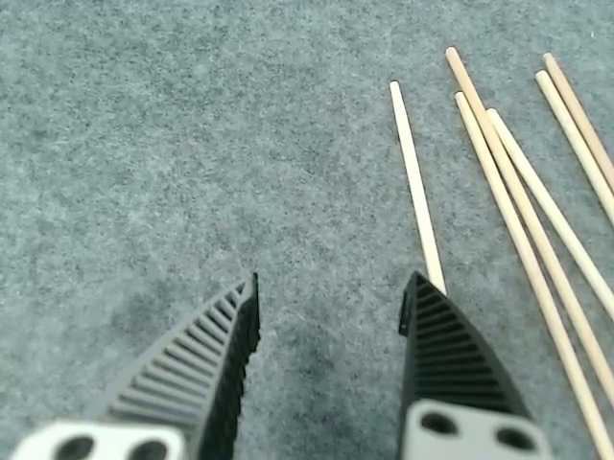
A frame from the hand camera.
**What's the camera depth reading for point <453, 262>?**
7.0 inches

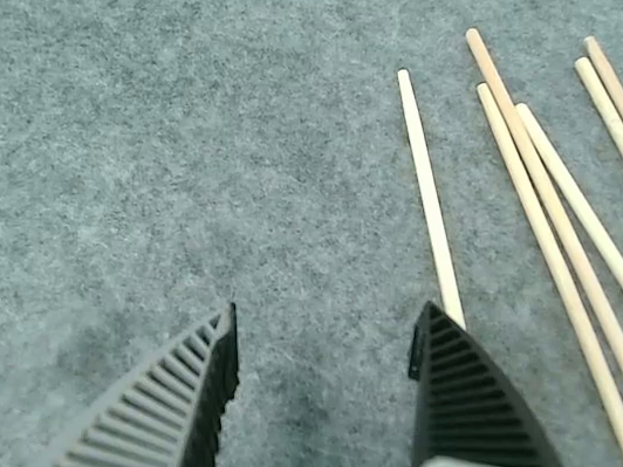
**What's the camera depth reading for the single stick at pixel <425, 191>?**
7.5 inches

